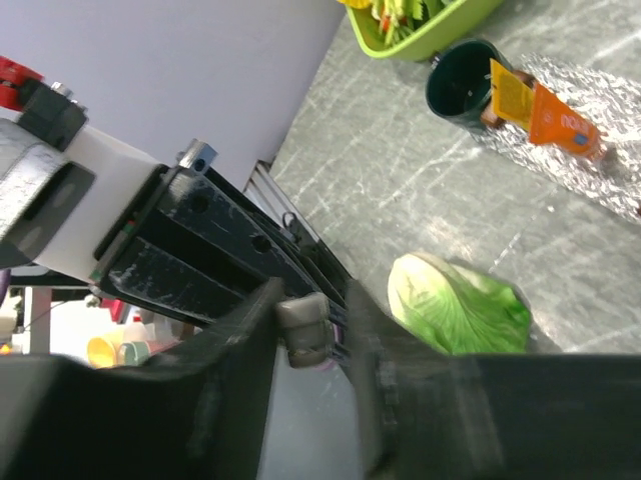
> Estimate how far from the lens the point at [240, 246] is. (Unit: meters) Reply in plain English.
Approximately 0.172m.
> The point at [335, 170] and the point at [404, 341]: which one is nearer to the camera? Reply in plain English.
The point at [404, 341] is nearer the lens.
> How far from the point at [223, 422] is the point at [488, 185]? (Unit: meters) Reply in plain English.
I'd say 0.480m.
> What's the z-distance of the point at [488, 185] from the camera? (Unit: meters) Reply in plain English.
It's roughly 0.489m from the lens.
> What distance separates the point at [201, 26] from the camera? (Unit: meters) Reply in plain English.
Depth: 0.654m.
